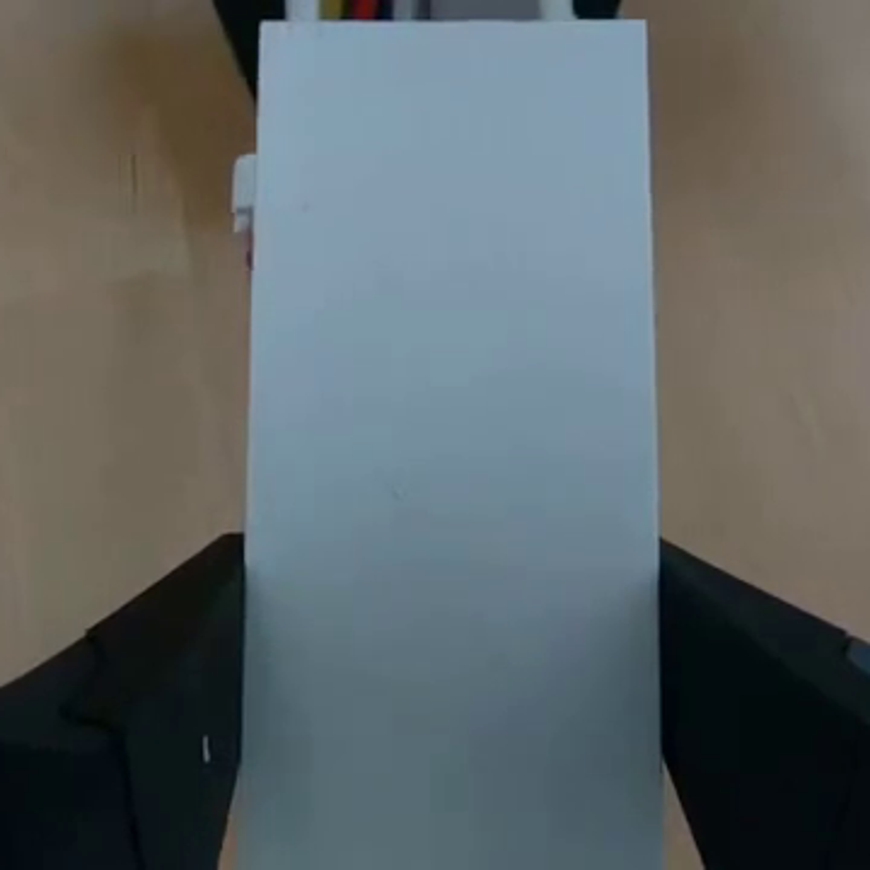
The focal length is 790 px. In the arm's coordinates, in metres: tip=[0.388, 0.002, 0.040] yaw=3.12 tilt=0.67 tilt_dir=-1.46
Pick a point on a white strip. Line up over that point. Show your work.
White strip: at (453, 518)
Going straight down, the gripper lands at: (432, 571)
Error right in the image ~ 0.003 m
Error up in the image ~ 0.004 m
Image right, in the arm's axes = (cos(yaw), sin(yaw)) = (cos(3.12), sin(3.12)) = (-1.000, 0.022)
Image up, in the arm's axes = (-sin(yaw), cos(yaw)) = (-0.022, -1.000)
Move = error right * image right + error up * image up = 0.003 * (-1.000, 0.022) + 0.004 * (-0.022, -1.000) = (-0.003, -0.004) m
Target = tip + move = (0.388, 0.002) + (-0.003, -0.004) = (0.385, -0.002) m
Length of the move = sqrt((-0.003)**2 + (-0.004)**2) = 0.005 m
Lined up already (within 0.02 m)? 0.005 < 0.02, so yes
